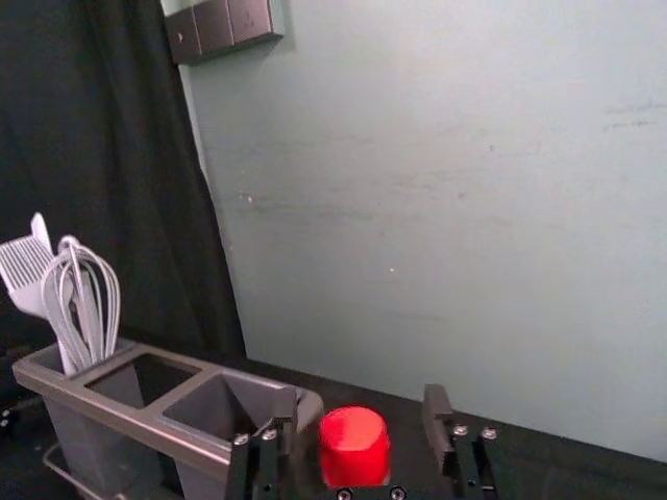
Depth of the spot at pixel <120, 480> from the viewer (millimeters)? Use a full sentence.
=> The depth of the spot at pixel <120, 480> is 295 millimeters.
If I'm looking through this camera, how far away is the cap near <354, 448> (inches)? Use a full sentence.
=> From the lens, the cap near <354, 448> is about 6.7 inches away.
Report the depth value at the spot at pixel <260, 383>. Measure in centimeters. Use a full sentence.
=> The spot at pixel <260, 383> sits 23.2 centimeters from the camera.
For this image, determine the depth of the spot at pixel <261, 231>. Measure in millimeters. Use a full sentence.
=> The camera sees the spot at pixel <261, 231> at a depth of 898 millimeters.
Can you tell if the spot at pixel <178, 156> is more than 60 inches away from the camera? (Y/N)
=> N
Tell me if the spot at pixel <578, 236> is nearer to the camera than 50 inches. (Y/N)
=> Y
